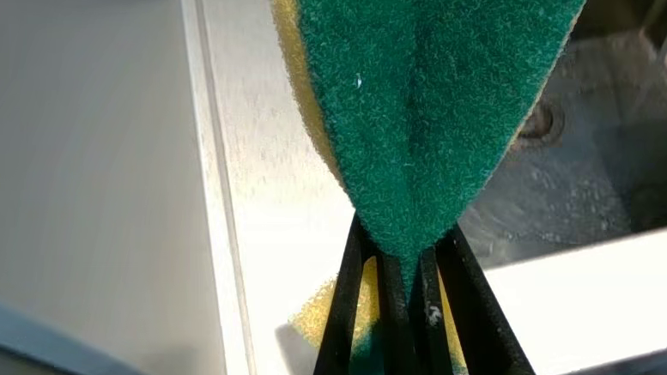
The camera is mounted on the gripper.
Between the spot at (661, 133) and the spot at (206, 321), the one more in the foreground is the spot at (206, 321).
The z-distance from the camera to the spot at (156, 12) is 46.8cm.
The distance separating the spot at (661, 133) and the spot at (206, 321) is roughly 71.0cm.
